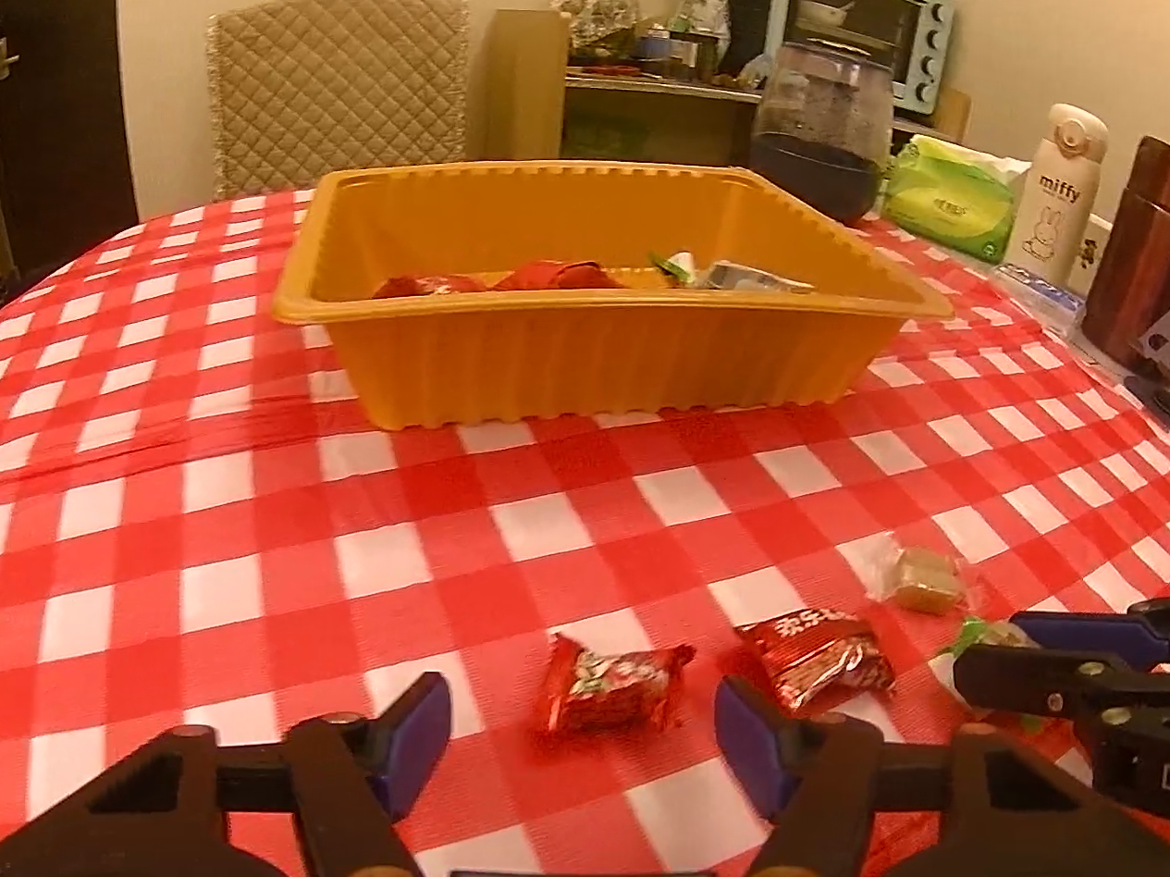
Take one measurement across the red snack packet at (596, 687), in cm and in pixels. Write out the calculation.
True span ≈ 3.4 cm
Edges: (543, 683), (676, 694)
Apparent span = √((676 - 543)² + (694 - 683)²) = 133 px
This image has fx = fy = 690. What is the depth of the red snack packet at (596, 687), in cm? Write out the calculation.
Distance from the camera = focal length · true span / apparent span = 690 · 3.4 / 133 = 17.6 cm
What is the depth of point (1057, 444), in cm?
31.8
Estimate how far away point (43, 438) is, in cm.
24.7
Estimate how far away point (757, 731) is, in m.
0.108
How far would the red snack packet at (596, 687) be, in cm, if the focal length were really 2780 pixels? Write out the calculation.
Distance from the camera = focal length · true span / apparent span = 2780 · 3.4 / 133 = 71.1 cm
